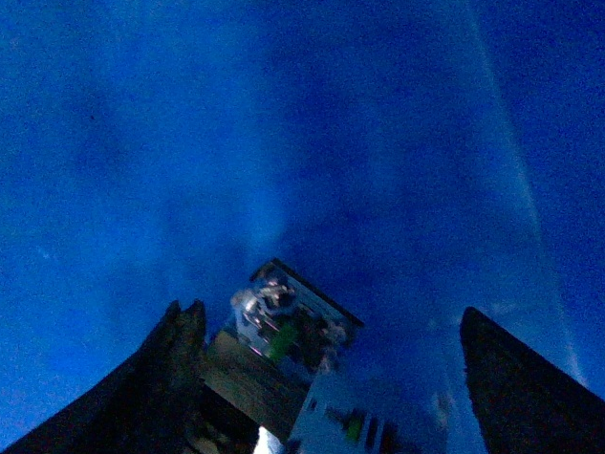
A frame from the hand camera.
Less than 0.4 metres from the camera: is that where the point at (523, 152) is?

Yep

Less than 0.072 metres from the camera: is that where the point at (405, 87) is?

Nope

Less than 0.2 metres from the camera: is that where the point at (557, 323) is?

Yep

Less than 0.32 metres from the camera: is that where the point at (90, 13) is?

Yep

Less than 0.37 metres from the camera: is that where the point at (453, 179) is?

Yep

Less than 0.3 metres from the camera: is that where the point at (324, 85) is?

Yep

